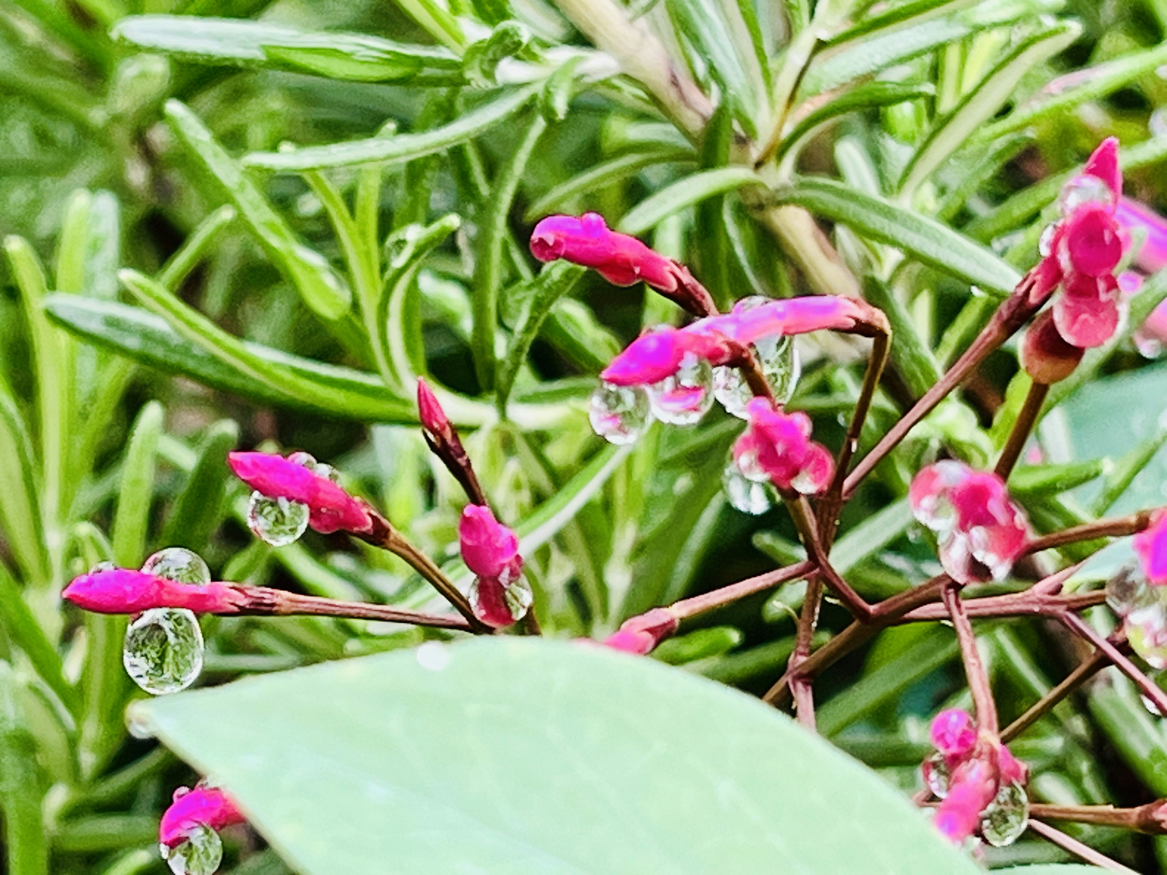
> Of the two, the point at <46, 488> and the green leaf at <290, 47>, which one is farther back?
Of the pair the point at <46, 488> and the green leaf at <290, 47>, the one farther out is the point at <46, 488>.
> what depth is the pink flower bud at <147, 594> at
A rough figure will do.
The depth of the pink flower bud at <147, 594> is 89 mm.
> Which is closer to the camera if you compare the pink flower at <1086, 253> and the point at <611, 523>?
Between the pink flower at <1086, 253> and the point at <611, 523>, the one that comes first in depth is the pink flower at <1086, 253>.
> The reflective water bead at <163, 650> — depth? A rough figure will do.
The camera sees the reflective water bead at <163, 650> at a depth of 96 mm.
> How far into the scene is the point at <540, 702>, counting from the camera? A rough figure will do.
Relative to the camera, the point at <540, 702> sits at a depth of 69 mm.
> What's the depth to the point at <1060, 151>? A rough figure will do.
Measured from the camera, the point at <1060, 151> is 156 mm away.
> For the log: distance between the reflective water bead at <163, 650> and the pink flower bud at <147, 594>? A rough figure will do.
The distance from the reflective water bead at <163, 650> to the pink flower bud at <147, 594> is 9 mm.
